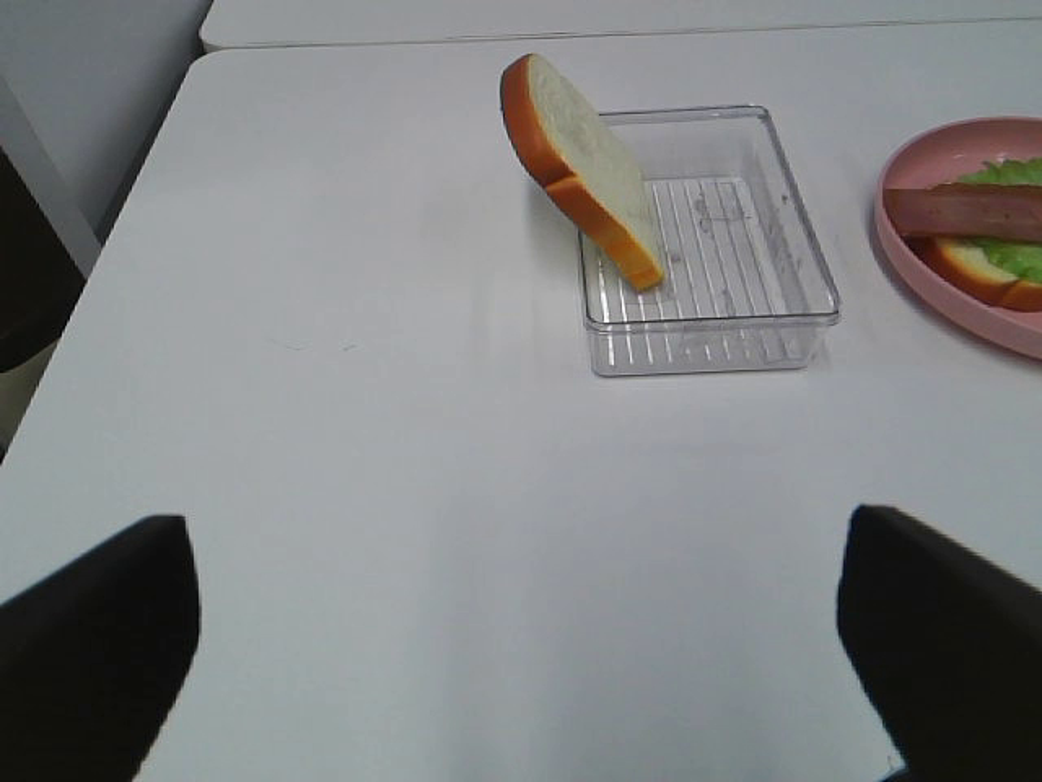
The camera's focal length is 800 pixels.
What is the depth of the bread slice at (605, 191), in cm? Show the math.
True size ≈ 14.1 cm
Edges: (503, 73), (660, 256)
Size in the image = √((660 - 503)² + (256 - 73)²) = 241 px
Depth = focal length · true size / size in the image = 800 · 14.1 / 241 = 46.8 cm
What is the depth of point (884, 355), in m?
0.458
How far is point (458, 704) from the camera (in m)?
0.341
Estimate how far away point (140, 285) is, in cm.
51.6
